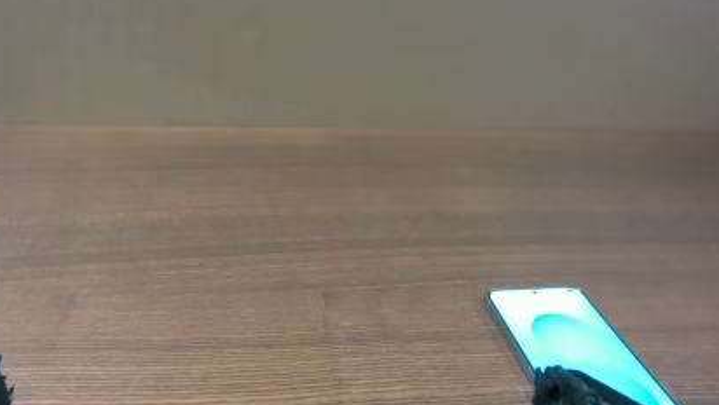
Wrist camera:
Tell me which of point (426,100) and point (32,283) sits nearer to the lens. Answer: point (32,283)
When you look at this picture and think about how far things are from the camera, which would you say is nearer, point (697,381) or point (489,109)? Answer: point (697,381)
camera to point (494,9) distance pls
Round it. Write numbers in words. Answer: sixty-one centimetres
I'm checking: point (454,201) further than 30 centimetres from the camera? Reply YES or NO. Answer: YES
